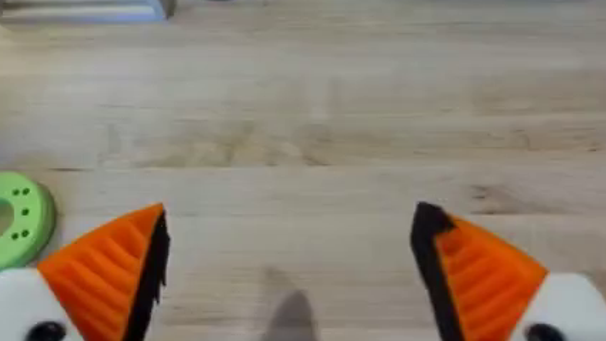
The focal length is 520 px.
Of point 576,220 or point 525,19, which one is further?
point 525,19

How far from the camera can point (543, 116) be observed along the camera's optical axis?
46.1 cm

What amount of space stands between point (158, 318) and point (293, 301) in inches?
4.24

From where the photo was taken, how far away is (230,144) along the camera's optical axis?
1.527 ft

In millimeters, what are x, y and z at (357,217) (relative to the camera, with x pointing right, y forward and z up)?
(45, 432, -39)

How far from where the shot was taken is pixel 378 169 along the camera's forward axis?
0.45 meters

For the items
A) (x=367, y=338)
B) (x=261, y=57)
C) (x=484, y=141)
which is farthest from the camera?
(x=261, y=57)

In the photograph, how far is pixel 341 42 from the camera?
1.651ft

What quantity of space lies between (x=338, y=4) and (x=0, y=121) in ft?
1.13

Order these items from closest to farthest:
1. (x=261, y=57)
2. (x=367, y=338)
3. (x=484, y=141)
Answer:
(x=367, y=338) → (x=484, y=141) → (x=261, y=57)

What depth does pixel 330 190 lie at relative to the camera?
443mm

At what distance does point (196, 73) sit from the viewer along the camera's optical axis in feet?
1.63

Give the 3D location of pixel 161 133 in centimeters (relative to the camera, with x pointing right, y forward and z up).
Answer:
(-12.9, 47.4, 3.4)

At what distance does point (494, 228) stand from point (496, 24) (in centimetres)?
20.1

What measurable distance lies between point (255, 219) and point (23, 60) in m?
0.29

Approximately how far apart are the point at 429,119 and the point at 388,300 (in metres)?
0.16

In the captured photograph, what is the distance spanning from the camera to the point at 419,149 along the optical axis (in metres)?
0.45

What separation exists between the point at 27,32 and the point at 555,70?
1.676 ft

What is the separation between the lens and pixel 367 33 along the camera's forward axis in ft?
1.66

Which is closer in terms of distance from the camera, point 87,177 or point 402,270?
point 402,270

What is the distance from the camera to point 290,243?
1.398 ft

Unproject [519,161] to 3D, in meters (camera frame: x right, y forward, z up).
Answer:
(0.181, 0.444, 0.007)

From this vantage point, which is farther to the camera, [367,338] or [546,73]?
[546,73]
